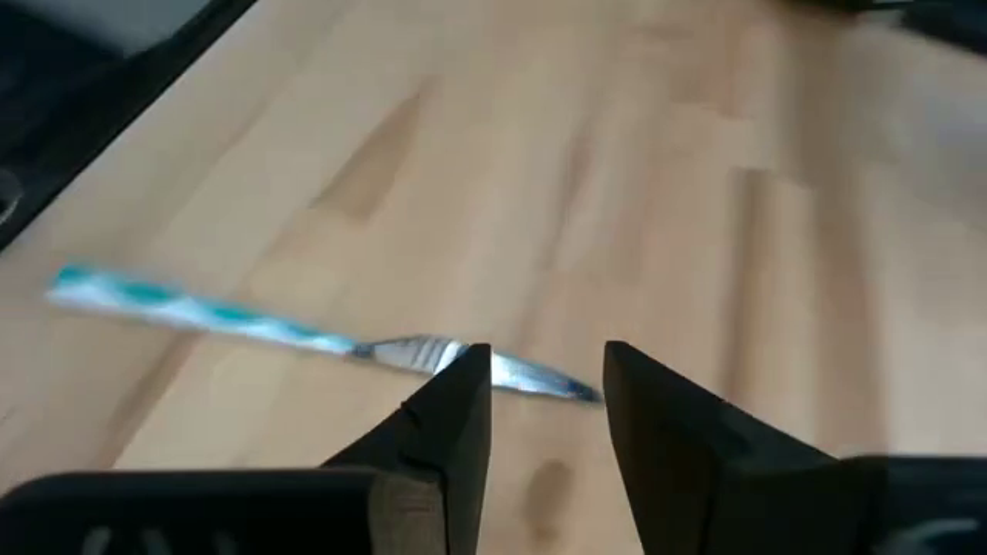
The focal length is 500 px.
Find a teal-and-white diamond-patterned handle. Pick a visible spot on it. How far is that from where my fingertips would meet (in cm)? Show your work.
Where the fingertips would meet: at (550, 363), depth ≈ 10.9 cm
Teal-and-white diamond-patterned handle: at (104, 292), depth ≈ 20.8 cm
Ahead = object depth - fingertip depth = 20.8 - 10.9 = 9.9 cm
Right of the fingertips ≈ -17.8 cm
Down from the fingertips ≈ -1.2 cm
Total distance = sqrt(ahead^2 + right^2 + down^2) = sqrt(9.9^2 + (-17.8)^2 + (-1.2)^2) = 20.4 cm
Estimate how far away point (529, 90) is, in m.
0.310
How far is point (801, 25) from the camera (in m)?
0.394
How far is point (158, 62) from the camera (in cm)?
27.3
